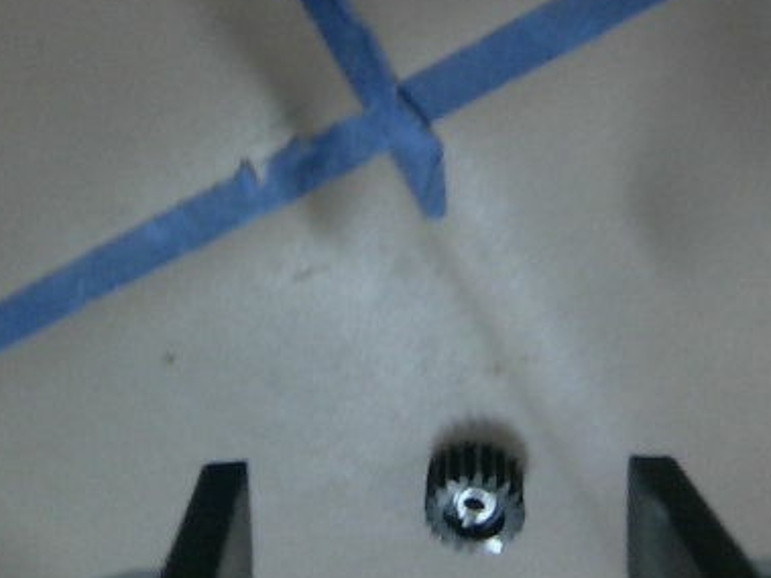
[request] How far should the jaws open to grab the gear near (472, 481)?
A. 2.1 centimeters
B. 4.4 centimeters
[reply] A
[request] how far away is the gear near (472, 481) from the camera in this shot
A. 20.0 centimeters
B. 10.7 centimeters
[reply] A
